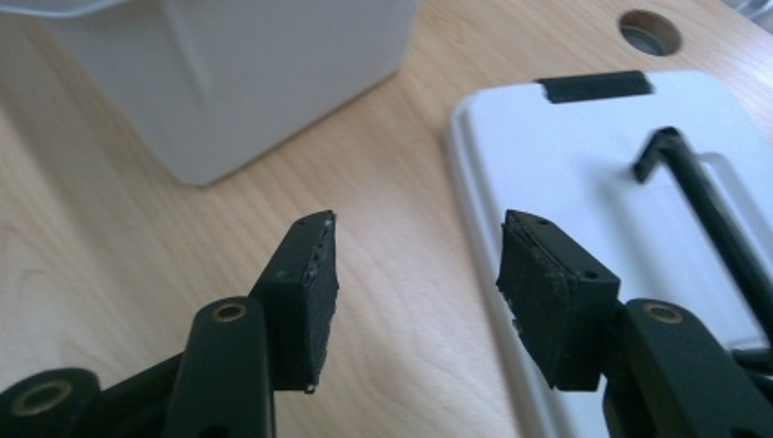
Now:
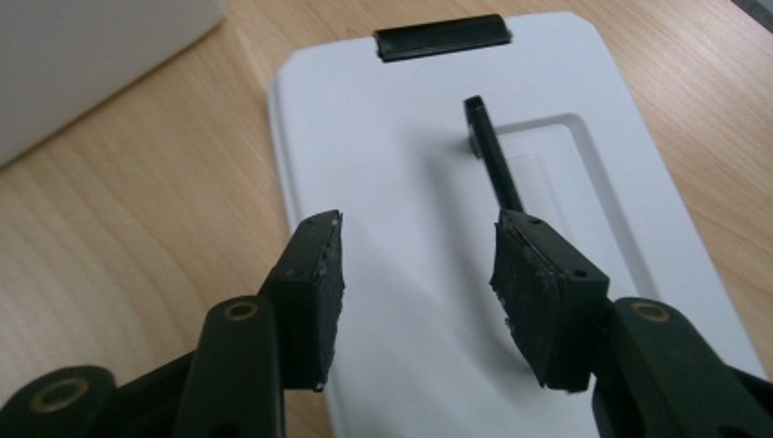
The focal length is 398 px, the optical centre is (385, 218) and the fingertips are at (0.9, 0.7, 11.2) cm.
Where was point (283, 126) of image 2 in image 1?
[473, 149]
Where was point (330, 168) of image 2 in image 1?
[520, 186]
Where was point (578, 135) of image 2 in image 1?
[721, 171]
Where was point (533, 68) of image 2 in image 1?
[676, 114]
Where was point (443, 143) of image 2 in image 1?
[611, 171]
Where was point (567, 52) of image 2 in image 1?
[703, 102]
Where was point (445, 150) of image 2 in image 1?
[613, 177]
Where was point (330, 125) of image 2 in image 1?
[515, 150]
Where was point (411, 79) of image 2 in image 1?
[577, 118]
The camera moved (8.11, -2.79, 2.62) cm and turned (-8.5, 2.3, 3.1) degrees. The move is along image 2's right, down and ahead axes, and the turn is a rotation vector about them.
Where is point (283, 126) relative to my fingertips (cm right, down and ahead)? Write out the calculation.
In image 1: (473, 149)
Lens distortion: small
Corrected for the turn = (473, 149) rotated by (8.5, -2.3, -3.1) degrees = (454, 82)
Disparity in x = 454 − 283 = 171 px
Pixels from centre = 454 − 385 = 69 px
Depth = (focal length × move right − pixels from centre × move ahead) ÷ disparity = (398 × 8.11 − 69 × 2.62) ÷ 171 = (3227.78 − 180.78) ÷ 171 = 3047 ÷ 171 = 17.8 cm
Right of the camera = (x − centre x) × depth ÷ focal length = (283 − 385) × 17.8 ÷ 398 = -4.6 cm
Down from the camera = (y − centre y) × depth ÷ focal length = (126 − 218) × 17.8 ÷ 398 = -4.1 cm
From the fingertips = (right, down, depth) − fingertips = (-4.6, -4.1, 17.8) − (0.9, 0.7, 11.2) = (-5.5, -4.8, 6.6) cm
Between the fingers? no
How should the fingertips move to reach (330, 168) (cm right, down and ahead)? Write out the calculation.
In image 1: (520, 186)
Lens distortion: small
Corrected for the turn = (520, 186) rotated by (8.5, -2.3, -3.1) degrees = (502, 119)
Disparity in x = 502 − 330 = 172 px
Pixels from centre = 502 − 385 = 117 px
Depth = (focal length × move right − pixels from centre × move ahead) ÷ disparity = (398 × 8.11 − 117 × 2.62) ÷ 172 = (3227.78 − 306.54) ÷ 172 = 2921.24 ÷ 172 = 17.0 cm
Right of the camera = (x − centre x) × depth ÷ focal length = (330 − 385) × 17.0 ÷ 398 = -2.3 cm
Down from the camera = (y − centre y) × depth ÷ focal length = (168 − 218) × 17.0 ÷ 398 = -2.1 cm
From the fingertips = (right, down, depth) − fingertips = (-2.3, -2.1, 17.0) − (0.9, 0.7, 11.2) = (-3.2, -2.8, 5.8) cm
Between the fingers? no
